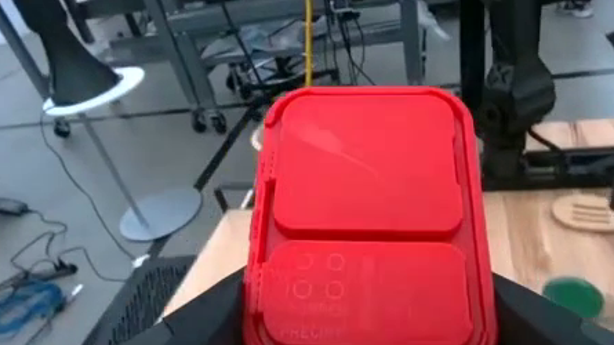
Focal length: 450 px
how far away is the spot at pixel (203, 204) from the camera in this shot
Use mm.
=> Maybe 2189 millimetres.
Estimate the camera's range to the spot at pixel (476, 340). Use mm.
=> Maybe 77 millimetres.
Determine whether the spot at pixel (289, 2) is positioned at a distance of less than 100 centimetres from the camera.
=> nope
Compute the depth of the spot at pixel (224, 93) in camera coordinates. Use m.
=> About 3.231 metres.
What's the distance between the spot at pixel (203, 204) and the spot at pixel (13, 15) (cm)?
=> Close to 198.4 centimetres.
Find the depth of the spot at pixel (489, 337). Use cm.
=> That's 7.7 centimetres.
